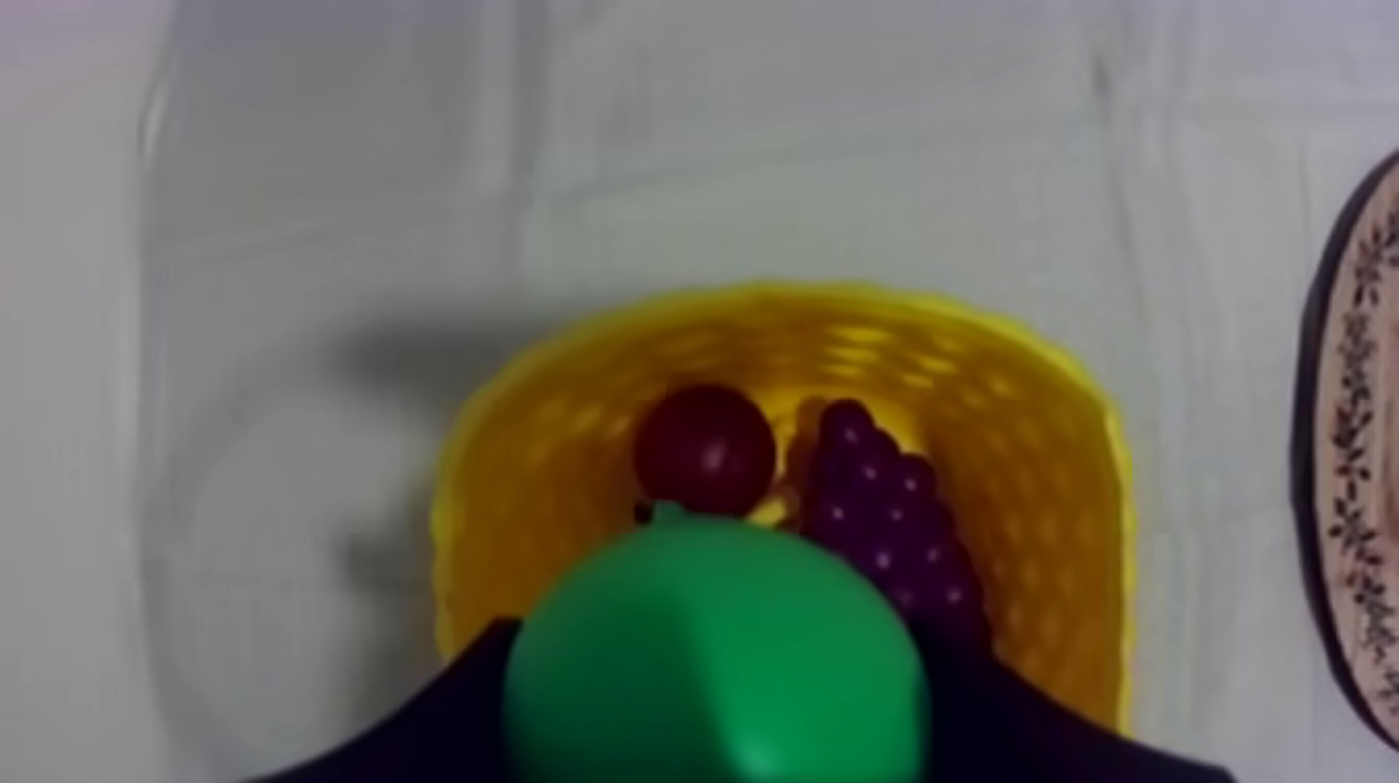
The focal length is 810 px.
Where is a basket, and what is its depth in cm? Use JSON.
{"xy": [1044, 440], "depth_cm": 22.7}
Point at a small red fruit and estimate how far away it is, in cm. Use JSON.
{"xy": [704, 448], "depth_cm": 28.3}
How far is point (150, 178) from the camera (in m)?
0.396
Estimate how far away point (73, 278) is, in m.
0.355
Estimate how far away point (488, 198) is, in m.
0.348
